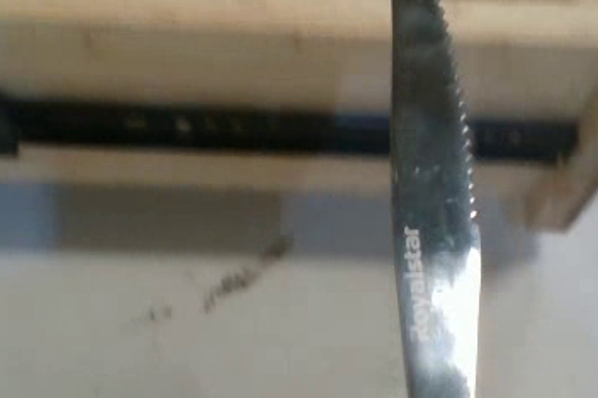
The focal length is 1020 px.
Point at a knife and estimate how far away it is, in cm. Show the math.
Position in the image: (434, 235)
Endpoints: (393, 225), (477, 220)
Size in the image = √((477 - 393)² + (225 - 220)²) = 84 px
Real size ≈ 1.4 cm
Depth = focal length × real size / size in the image = 1020 × 1.4 / 84 = 17.0 cm
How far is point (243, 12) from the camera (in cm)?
29.1
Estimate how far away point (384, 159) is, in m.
0.346
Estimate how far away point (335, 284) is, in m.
0.393
